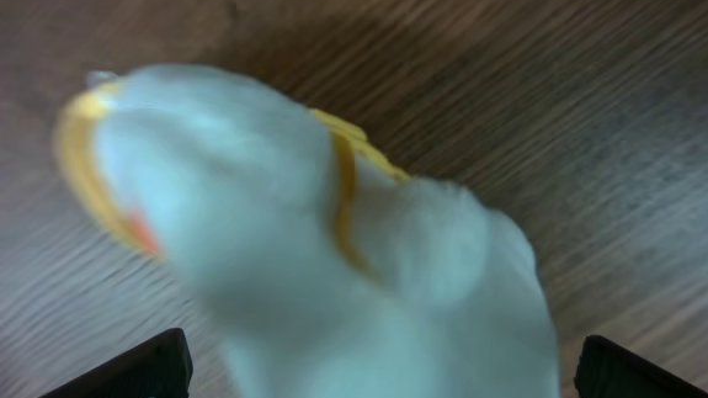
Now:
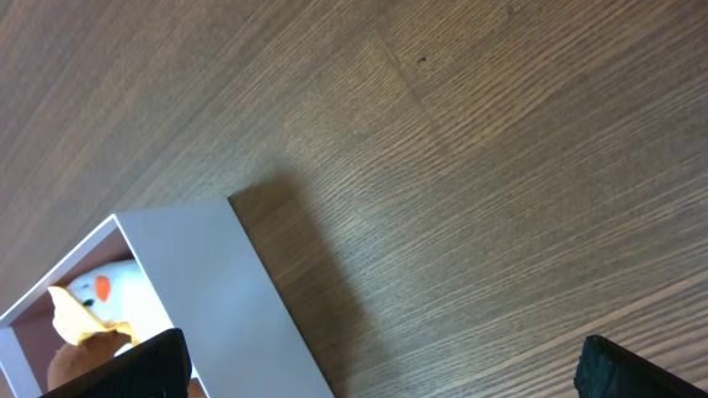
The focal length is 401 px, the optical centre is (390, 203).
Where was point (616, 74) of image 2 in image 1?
[417, 123]
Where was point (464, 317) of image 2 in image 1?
out of view
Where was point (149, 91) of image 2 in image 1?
out of view
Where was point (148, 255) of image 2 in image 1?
out of view
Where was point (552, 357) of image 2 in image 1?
out of view
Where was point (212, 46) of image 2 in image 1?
out of view
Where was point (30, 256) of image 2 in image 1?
out of view
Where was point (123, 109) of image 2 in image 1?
out of view
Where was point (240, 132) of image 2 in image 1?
out of view
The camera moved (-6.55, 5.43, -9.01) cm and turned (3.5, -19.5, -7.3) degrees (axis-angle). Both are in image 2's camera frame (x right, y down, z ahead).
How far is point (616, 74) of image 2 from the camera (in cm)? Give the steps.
In image 1: (417, 123)
Lens distortion: small
Without the rotation = (417, 123) rotated by (-3.5, 19.5, 7.3) degrees = (571, 156)
Disparity in y = 156 − 74 = 82 px
Pixels from centre = 156 − 203 = -47 px
Depth = (focal length × move down − pixels from centre × move ahead) / disparity = (401 × 5.43 − (-47) × (-9.01)) / 82 = (2177.43 − 423.47) / 82 = 1753.96 / 82 = 21.4 cm
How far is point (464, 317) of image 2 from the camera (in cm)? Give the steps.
In image 1: out of view, so can't triangulate
Estimated depth ≈ 25.7 cm
